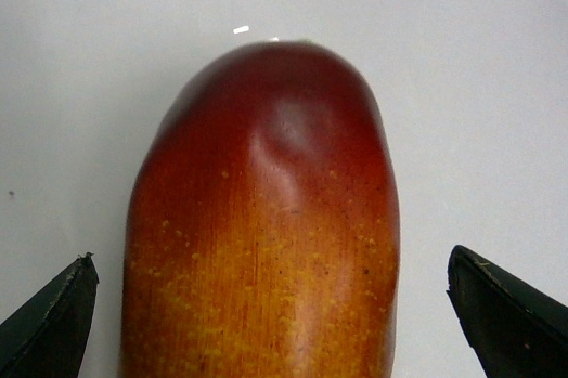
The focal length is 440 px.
1. Need the left-right offset of the fruit at x=262, y=250 wrt the fingertips.
Something like 4 millimeters to the left.
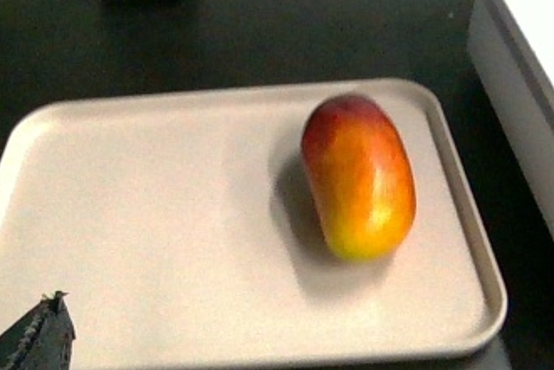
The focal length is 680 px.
2. Need the left-right offset of the beige tray wrt the fingertips.
Something like 80 millimeters to the left.
